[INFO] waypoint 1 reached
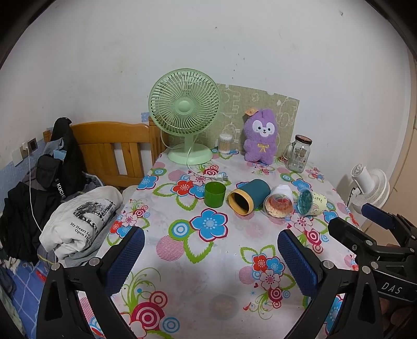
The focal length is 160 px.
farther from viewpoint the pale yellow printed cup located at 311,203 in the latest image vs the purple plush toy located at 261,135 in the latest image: the purple plush toy
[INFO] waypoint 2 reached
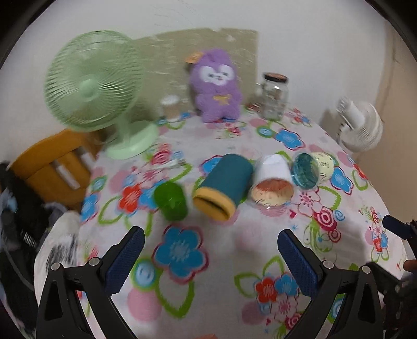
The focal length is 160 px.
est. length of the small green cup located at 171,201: 6.7 centimetres
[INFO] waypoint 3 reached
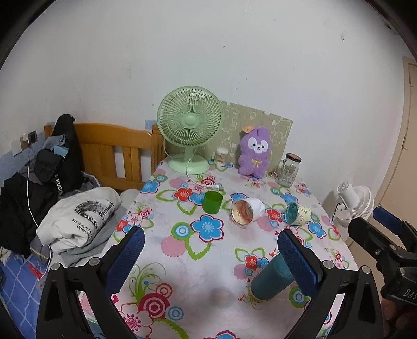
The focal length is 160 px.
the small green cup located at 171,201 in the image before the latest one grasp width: 4.7 centimetres
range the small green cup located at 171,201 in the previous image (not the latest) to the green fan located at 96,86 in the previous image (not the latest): 24.8 centimetres
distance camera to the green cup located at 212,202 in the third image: 42.5 centimetres
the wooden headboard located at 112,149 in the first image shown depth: 71.4 centimetres
